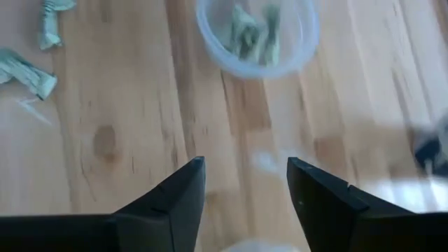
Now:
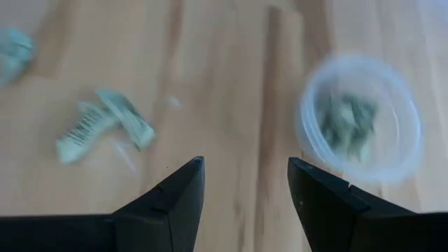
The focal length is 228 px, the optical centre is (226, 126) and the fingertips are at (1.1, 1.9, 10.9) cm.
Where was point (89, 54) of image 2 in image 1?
out of view
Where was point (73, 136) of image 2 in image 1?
out of view
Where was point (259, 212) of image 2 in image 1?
[187, 133]
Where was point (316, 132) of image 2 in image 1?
[219, 46]
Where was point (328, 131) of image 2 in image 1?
[236, 41]
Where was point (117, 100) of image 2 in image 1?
[4, 54]
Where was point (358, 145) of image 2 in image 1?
[270, 48]
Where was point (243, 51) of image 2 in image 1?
out of view
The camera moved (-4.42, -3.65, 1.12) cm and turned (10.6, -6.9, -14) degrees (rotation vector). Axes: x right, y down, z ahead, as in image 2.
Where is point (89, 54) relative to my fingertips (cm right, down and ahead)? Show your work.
Match in image 1: out of view, so can't triangulate
Depth by eye: about 20.1 cm
Right of the camera = (x - centre x) * depth / focal length = (89 - 226) * 20.1 / 228 = -12.1 cm
Down from the camera = (y - centre y) * depth / focal length = (54 - 126) * 20.1 / 228 = -6.3 cm
From the fingertips = (right, down, depth) - fingertips = (-12.1, -6.3, 20.1) - (1.1, 1.9, 10.9) = (-13.2, -8.2, 9.2) cm
Would closing now pinch that exact spot? no
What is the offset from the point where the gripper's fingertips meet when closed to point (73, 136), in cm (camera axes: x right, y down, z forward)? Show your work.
Match in image 1: out of view, so can't triangulate
Depth by eye: about 17.4 cm
Right of the camera = (x - centre x) * depth / focal length = (73 - 226) * 17.4 / 228 = -11.7 cm
Down from the camera = (y - centre y) * depth / focal length = (136 - 126) * 17.4 / 228 = 0.8 cm
From the fingertips = (right, down, depth) - fingertips = (-11.7, 0.8, 17.4) - (1.1, 1.9, 10.9) = (-12.8, -1.1, 6.5) cm
Would closing now pinch that exact spot? no
